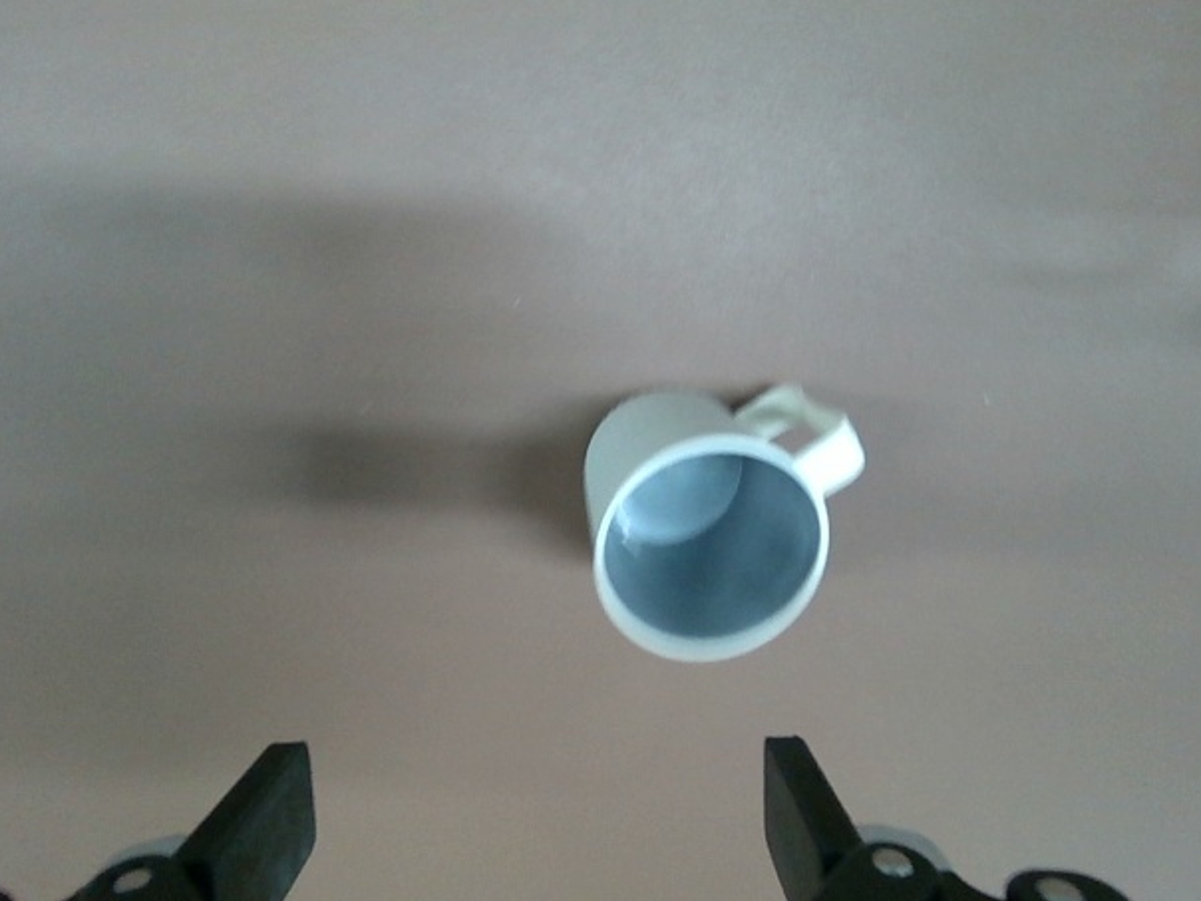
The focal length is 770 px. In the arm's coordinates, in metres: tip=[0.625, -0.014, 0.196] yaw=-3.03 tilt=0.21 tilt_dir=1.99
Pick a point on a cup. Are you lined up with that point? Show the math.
Cup: pixel (708, 518)
Going straight down, the gripper lands at: (535, 465)
Gap right in the picture ≈ 0.081 m
Gap up in the picture ≈ -0.026 m
Picture right, in the arm's axes = (cos(yaw), sin(yaw)) = (cos(-3.03), sin(-3.03)) = (-0.994, -0.111)
Picture up, in the arm's axes = (-sin(yaw), cos(yaw)) = (0.111, -0.994)
Move = gap right × picture right + gap up × picture up = 0.081 × (-0.994, -0.111) + (-0.026) × (0.111, -0.994) = (-0.083, 0.017) m
New position = tip + move = (0.625, -0.014) + (-0.083, 0.017) = (0.542, 0.003) m
Distance to move = √((-0.083)² + 0.017²) = 0.085 m
Lined up (within 0.02 m)? 0.085 ≥ 0.02, so no
